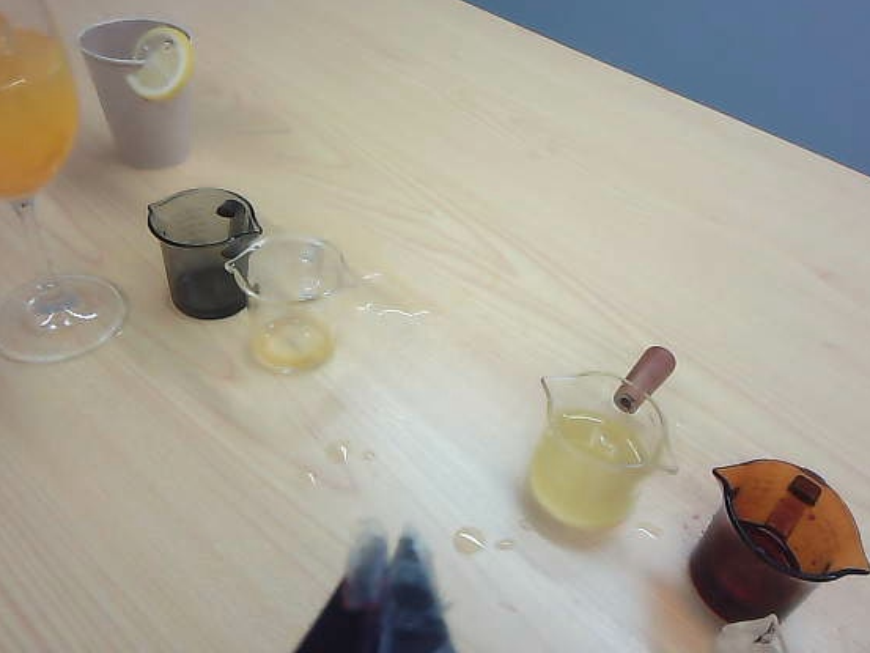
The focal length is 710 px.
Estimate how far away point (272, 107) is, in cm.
65.0
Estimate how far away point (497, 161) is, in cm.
62.9
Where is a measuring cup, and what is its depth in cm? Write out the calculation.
Location: (784, 534)
Opposite edges: (691, 573), (838, 497)
Apparent size = √((838 - 691)² + (573 - 497)²) = 165 px
Actual size ≈ 7.6 cm
Distance from the camera = focal length × actual size / apparent size = 710 × 7.6 / 165 = 32.7 cm
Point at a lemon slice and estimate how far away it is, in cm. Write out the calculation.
Location: (164, 47)
Opposite edges: (151, 99), (172, 28)
Apparent size = √((172 - 151)² + (99 - 28)²) = 74 px
Actual size ≈ 5.1 cm
Distance from the camera = focal length × actual size / apparent size = 710 × 5.1 / 74 = 48.9 cm
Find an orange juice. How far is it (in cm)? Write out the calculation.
Location: (11, 79)
Opposite edges: (12, 29), (12, 197)
Apparent size = 197 - 29 = 168 px
Actual size ≈ 8.0 cm
Distance from the camera = focal length × actual size / apparent size = 710 × 8.0 / 168 = 33.8 cm
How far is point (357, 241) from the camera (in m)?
0.521
